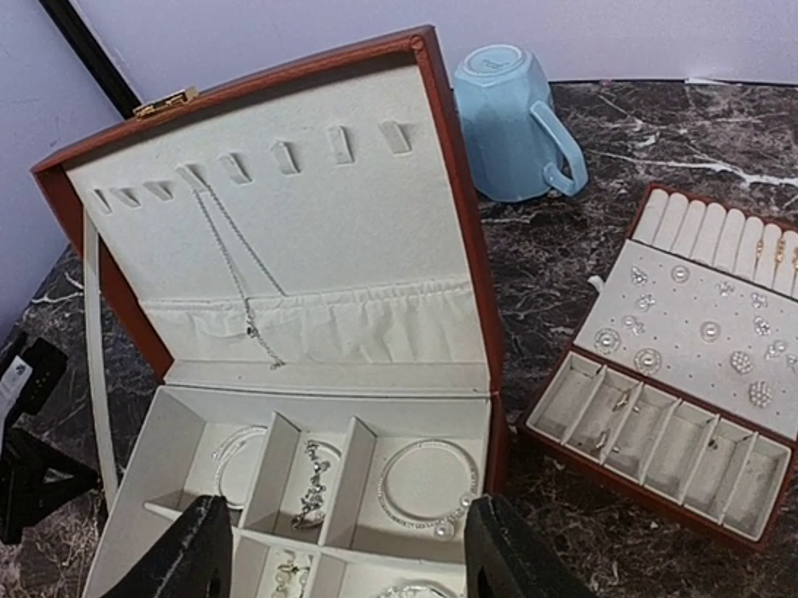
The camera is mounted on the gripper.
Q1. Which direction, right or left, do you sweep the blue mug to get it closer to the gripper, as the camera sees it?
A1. left

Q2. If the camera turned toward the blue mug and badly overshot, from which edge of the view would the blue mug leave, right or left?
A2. left

